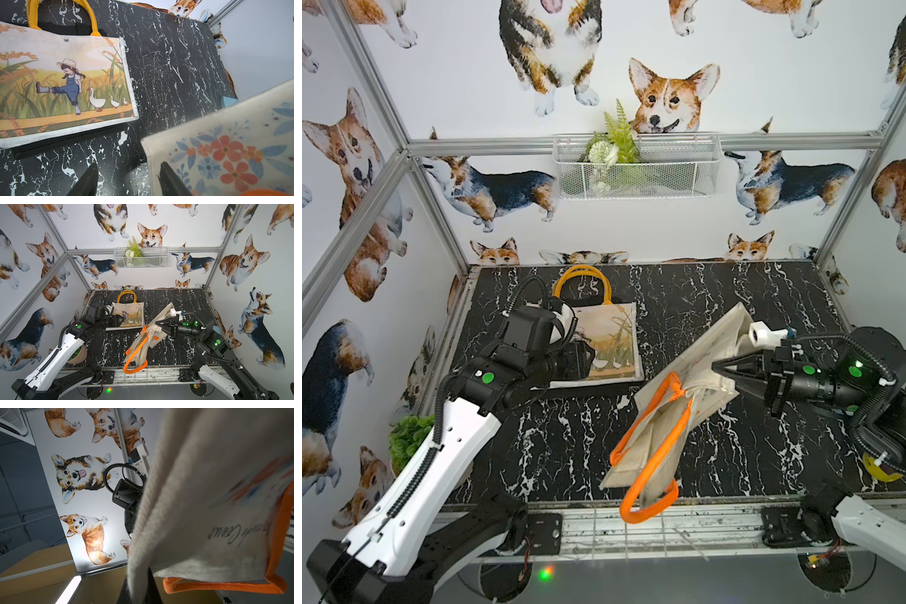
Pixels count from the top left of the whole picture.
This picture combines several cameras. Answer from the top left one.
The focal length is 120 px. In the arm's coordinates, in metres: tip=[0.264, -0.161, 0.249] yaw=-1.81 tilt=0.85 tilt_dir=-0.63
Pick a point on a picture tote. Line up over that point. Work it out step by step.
Picture tote: at (53, 86)
Where the gripper would land: (94, 150)
Gap right in the picture ~ -0.111 m
Gap up in the picture ~ 0.140 m
Picture right, in the arm's axes = (cos(yaw), sin(yaw)) = (cos(-1.81), sin(-1.81)) = (-0.237, -0.972)
Picture up, in the arm's axes = (-sin(yaw), cos(yaw)) = (0.972, -0.237)
Move = gap right * picture right + gap up * picture up = -0.111 * (-0.237, -0.972) + 0.140 * (0.972, -0.237) = (0.162, 0.075) m
New position = tip + move = (0.264, -0.161) + (0.162, 0.075) = (0.426, -0.086) m
Distance to move = sqrt(0.162**2 + 0.075**2) = 0.179 m
Lined up before moving (within 0.02 m)? 0.179 >= 0.02, so no
